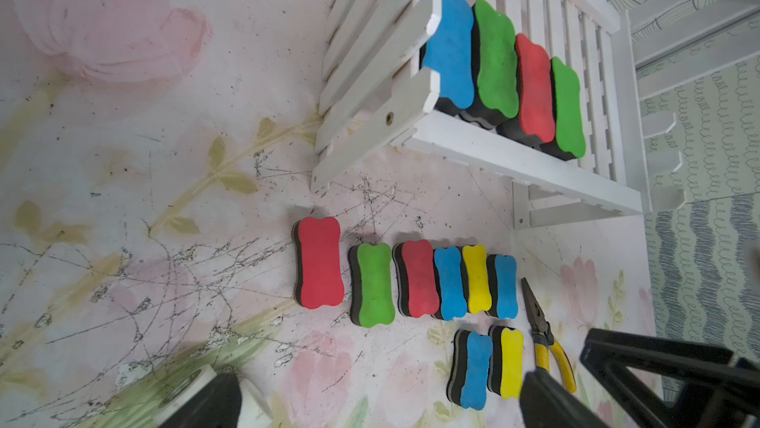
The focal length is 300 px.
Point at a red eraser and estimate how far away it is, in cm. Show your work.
Pixel: (320, 288)
Endpoints: (297, 263), (339, 263)
Size in pixels = 339 - 297 = 42 px
Real size ≈ 3.5 cm
Distance from the camera = focal length · real size / size in pixels = 300 · 3.5 / 42 = 25.0 cm
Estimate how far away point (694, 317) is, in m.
0.59
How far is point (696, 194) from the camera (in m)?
0.61
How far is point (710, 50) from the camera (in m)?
0.27
